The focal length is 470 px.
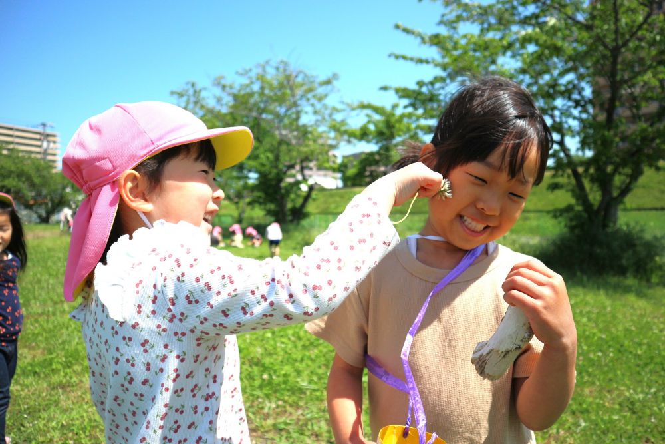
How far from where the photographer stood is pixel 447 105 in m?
1.60

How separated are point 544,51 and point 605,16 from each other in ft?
3.74

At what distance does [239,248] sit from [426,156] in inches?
622

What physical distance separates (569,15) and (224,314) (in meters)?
10.1

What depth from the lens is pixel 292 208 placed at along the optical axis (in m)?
23.0

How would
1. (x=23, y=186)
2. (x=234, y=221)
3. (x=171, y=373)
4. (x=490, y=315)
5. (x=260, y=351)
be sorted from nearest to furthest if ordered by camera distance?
(x=171, y=373) → (x=490, y=315) → (x=260, y=351) → (x=234, y=221) → (x=23, y=186)

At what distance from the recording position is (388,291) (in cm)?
146

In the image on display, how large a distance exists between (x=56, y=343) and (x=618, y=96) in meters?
10.3

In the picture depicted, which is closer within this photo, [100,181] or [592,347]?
[100,181]

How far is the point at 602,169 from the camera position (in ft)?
30.4

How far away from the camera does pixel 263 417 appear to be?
3.57m

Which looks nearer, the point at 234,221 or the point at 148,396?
the point at 148,396

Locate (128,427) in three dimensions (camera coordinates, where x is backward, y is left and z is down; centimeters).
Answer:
(-120, 52, 53)

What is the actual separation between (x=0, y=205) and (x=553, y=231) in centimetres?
1469

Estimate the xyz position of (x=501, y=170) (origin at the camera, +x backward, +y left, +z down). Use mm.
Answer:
(-1297, -469, -142)

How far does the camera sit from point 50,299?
25.2ft

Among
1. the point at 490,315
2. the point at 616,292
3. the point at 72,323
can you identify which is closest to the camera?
the point at 490,315

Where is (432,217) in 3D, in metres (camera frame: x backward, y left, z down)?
(-1.45, -0.31, -0.01)

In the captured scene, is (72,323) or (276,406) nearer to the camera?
(276,406)

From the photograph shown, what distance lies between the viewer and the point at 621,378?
4359 millimetres

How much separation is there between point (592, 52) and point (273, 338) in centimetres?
794

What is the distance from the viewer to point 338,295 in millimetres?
977

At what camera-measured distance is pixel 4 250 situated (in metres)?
3.32
